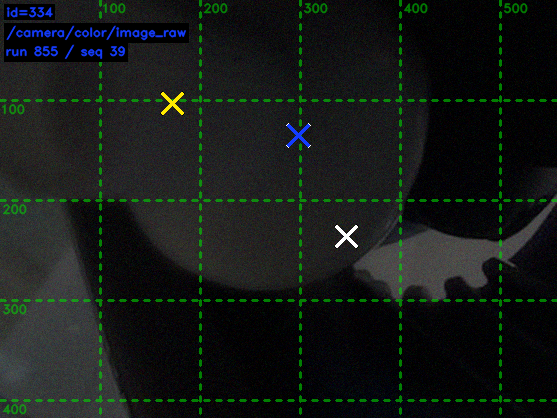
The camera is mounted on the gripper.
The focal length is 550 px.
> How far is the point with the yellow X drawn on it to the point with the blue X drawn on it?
2.3 cm
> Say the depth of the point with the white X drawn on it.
7.3 cm
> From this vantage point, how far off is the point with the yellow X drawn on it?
5.3 cm
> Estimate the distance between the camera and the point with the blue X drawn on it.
7.1 cm
